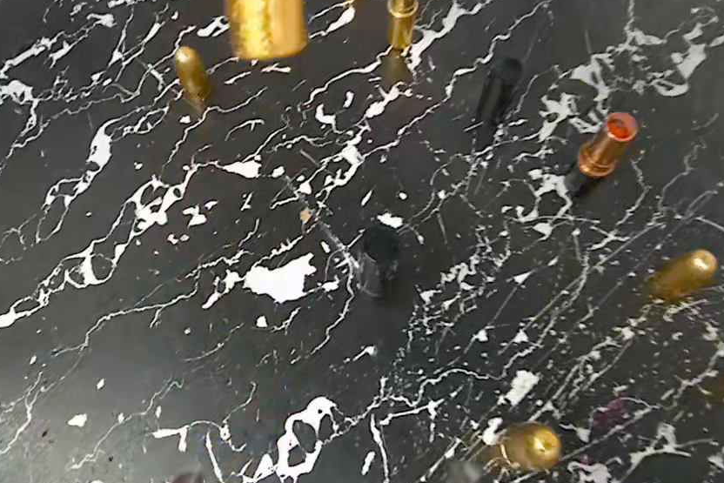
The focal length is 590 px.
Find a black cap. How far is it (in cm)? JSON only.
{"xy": [377, 246], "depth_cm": 32.8}
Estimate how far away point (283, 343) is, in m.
0.34
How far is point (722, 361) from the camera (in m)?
0.32
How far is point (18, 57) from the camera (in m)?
0.43
